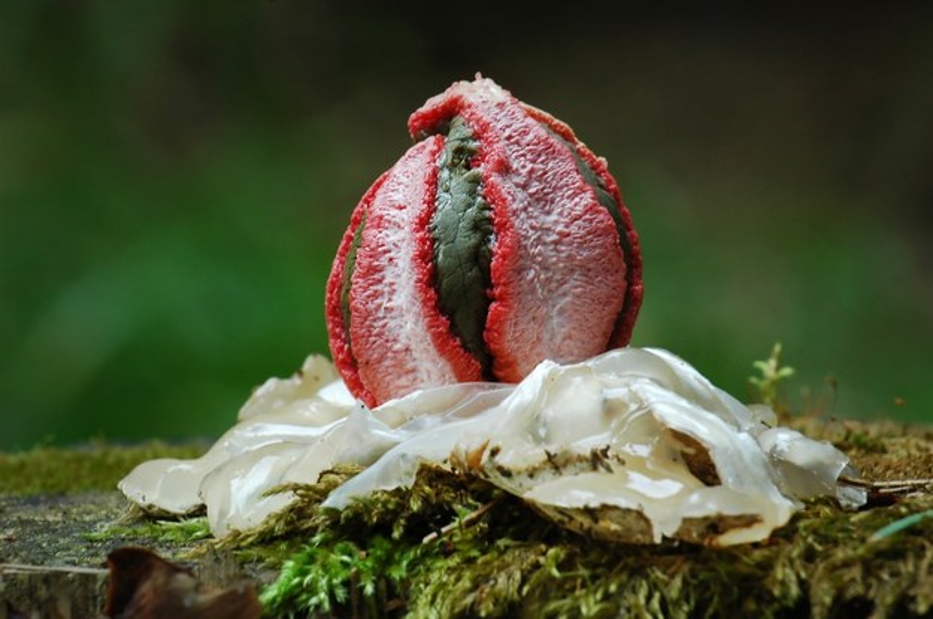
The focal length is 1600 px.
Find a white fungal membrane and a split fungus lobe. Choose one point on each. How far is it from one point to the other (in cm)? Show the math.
White fungal membrane: pixel (526, 449), depth ≈ 12.1 cm
Split fungus lobe: pixel (482, 254), depth ≈ 13.9 cm
Gap in the image plane ≈ 1.6 cm
Depth gap = 13.9 − 12.1 = 1.8 cm
Straight-line distance = √(gap in the image plane² + depth gap²) = √(1.6² + 1.8²) = 2.4 cm
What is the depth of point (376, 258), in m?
0.141
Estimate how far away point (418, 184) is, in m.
0.143
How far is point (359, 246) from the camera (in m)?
0.144
